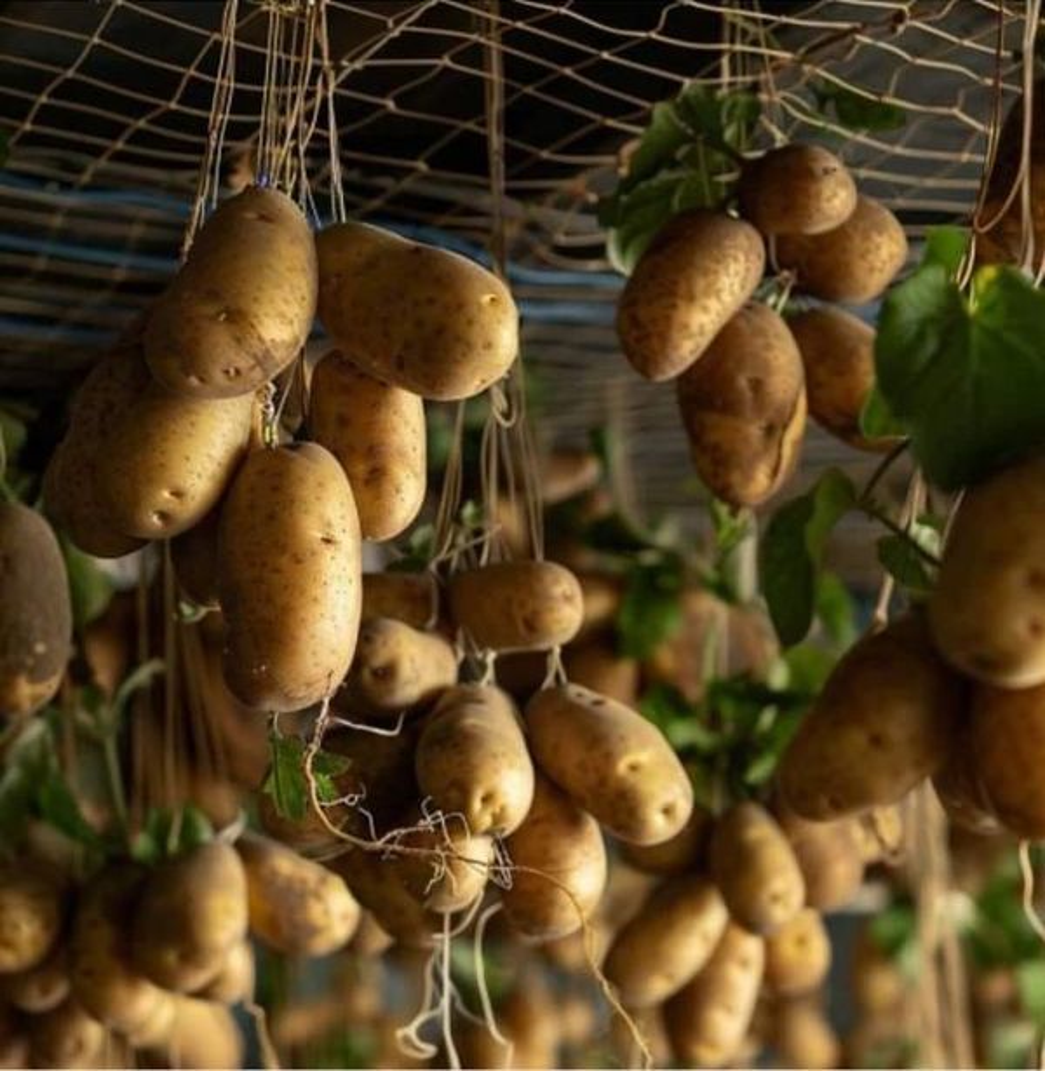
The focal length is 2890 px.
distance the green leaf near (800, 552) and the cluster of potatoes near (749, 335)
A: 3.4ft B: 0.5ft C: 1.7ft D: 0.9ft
B
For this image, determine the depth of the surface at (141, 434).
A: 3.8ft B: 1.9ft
A
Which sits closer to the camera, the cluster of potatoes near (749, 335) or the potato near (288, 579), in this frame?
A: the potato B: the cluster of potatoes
A
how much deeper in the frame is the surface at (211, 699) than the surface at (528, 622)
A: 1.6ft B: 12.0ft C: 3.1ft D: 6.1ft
A
